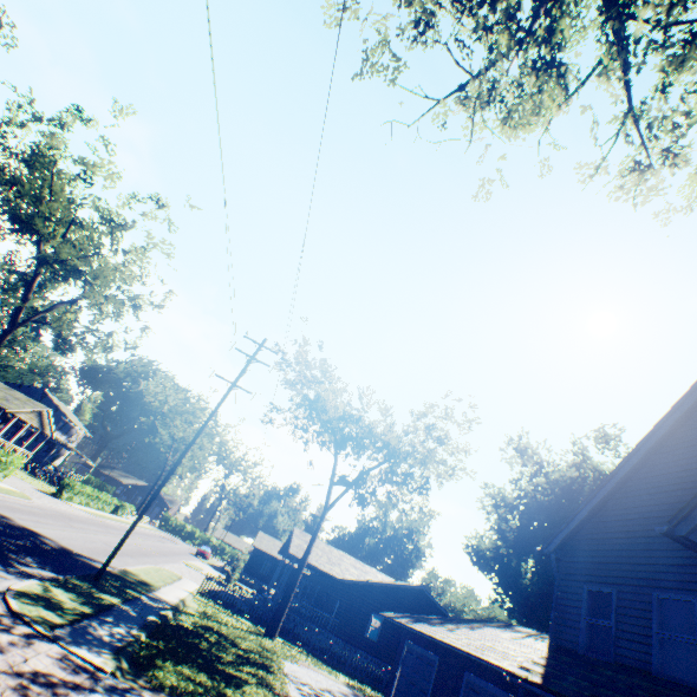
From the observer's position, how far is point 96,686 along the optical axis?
7.15 metres

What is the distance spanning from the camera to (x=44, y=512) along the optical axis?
24.1 meters

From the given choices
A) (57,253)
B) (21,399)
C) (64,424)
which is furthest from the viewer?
(64,424)

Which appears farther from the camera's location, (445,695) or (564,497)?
(564,497)

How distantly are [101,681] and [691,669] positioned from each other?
15360 millimetres

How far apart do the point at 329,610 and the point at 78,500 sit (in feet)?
89.1

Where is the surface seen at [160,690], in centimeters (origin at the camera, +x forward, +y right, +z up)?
(830, -414, -757)

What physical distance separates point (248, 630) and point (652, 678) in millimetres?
18727

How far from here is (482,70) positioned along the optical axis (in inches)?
316

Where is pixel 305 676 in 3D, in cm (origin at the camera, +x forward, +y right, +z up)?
(1640, -186, -1446)

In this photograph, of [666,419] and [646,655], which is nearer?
[646,655]

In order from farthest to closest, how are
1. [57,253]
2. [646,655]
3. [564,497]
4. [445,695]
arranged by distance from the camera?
[564,497] → [57,253] → [445,695] → [646,655]

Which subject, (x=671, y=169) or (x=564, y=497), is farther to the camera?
(x=564, y=497)

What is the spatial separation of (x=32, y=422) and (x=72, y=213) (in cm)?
2589

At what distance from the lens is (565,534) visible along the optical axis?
36.3 feet

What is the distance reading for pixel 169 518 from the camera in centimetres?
8009

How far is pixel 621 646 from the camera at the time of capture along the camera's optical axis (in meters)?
8.36

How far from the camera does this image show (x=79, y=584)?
1254cm

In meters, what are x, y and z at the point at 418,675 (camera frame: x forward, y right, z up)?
(15.13, 2.91, -13.39)

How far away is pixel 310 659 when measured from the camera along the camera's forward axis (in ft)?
68.3

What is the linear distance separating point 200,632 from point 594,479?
39777 mm

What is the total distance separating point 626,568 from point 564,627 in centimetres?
248

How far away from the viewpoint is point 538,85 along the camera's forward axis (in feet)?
27.9
